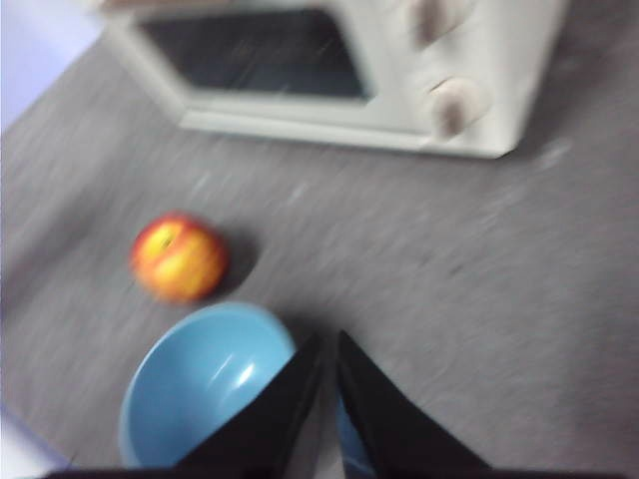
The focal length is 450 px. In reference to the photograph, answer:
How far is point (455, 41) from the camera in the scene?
0.872 ft

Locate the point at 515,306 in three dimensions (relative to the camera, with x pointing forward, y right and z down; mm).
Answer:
(295, 123, 45)

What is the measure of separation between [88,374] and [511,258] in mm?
357

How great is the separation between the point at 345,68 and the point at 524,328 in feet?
0.722

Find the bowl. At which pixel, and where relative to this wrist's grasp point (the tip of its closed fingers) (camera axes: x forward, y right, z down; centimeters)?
[205,383], offset (20.5, -9.0, 7.6)

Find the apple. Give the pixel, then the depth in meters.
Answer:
(178,255), 0.347 meters

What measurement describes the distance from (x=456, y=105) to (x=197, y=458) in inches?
10.88

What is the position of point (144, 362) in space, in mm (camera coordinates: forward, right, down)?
(304, -123, 84)

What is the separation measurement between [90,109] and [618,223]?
0.679 meters

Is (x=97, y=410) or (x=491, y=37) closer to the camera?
(x=491, y=37)

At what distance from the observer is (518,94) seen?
1.020 ft

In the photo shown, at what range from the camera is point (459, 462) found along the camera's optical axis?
6.7cm

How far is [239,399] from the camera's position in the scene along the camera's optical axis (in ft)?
1.067

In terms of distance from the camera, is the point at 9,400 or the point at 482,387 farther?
the point at 9,400

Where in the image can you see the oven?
(329, 70)

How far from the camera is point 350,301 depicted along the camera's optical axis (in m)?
0.339

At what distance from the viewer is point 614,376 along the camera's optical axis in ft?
0.835

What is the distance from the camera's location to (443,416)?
0.899 feet

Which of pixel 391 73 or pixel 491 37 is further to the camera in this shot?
pixel 391 73

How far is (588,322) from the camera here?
0.275 meters
